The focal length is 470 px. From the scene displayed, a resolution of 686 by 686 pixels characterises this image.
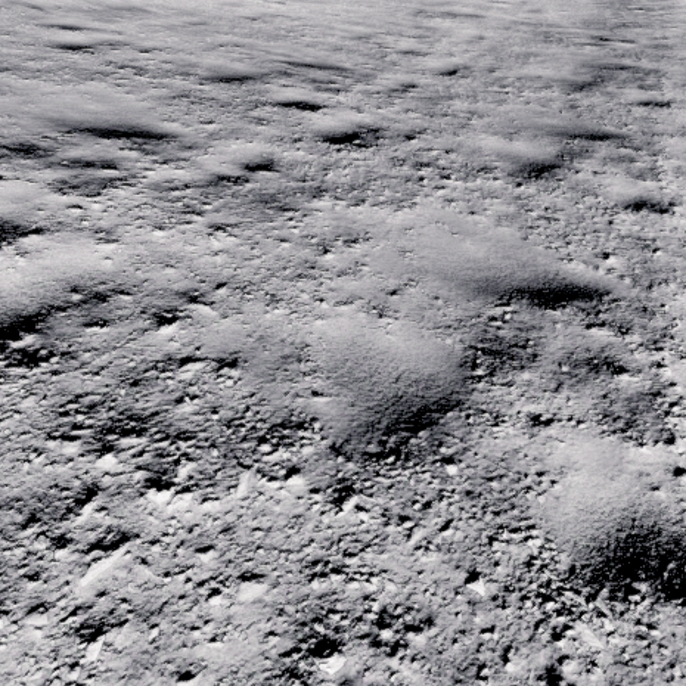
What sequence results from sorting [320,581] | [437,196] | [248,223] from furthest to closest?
[437,196]
[248,223]
[320,581]

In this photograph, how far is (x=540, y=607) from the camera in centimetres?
183

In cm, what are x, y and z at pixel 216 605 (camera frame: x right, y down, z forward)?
(-45, 92, 165)

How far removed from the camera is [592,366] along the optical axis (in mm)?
2918

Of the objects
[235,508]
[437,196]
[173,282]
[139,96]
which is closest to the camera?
[235,508]

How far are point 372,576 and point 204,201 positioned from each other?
3.10m

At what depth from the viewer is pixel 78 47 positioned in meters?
6.26

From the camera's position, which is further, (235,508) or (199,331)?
(199,331)

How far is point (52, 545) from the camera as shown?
171 centimetres

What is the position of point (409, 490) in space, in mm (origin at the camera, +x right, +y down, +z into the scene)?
(288, 649, 2105)

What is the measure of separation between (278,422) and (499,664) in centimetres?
127

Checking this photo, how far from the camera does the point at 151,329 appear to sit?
262 cm

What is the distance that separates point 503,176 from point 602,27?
9.87 metres

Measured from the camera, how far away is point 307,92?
6350mm

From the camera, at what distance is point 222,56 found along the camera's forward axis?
22.8 feet

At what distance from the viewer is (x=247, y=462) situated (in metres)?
2.08

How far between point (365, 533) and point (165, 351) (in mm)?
1399

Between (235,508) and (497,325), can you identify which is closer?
(235,508)

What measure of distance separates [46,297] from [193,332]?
90 cm

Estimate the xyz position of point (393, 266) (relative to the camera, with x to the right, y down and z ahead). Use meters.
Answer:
(0.36, -0.57, 3.47)

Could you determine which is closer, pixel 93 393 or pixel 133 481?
pixel 133 481

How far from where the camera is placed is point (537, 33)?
10.8m

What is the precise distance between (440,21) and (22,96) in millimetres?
9447
